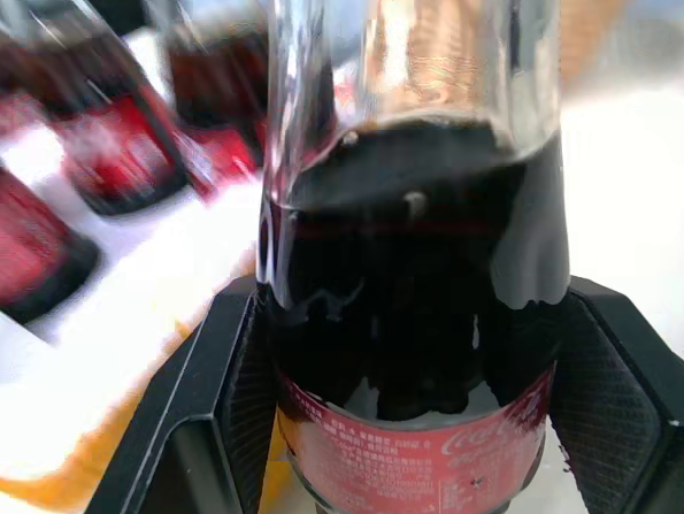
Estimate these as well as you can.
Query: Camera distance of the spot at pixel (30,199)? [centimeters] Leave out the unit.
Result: 16.0
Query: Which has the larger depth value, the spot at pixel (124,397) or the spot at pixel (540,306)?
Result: spot at pixel (124,397)
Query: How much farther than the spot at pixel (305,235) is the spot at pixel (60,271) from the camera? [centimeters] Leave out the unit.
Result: 10.7
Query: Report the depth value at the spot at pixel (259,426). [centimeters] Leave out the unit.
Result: 7.0
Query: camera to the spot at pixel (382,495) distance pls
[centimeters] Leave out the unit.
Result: 6.6
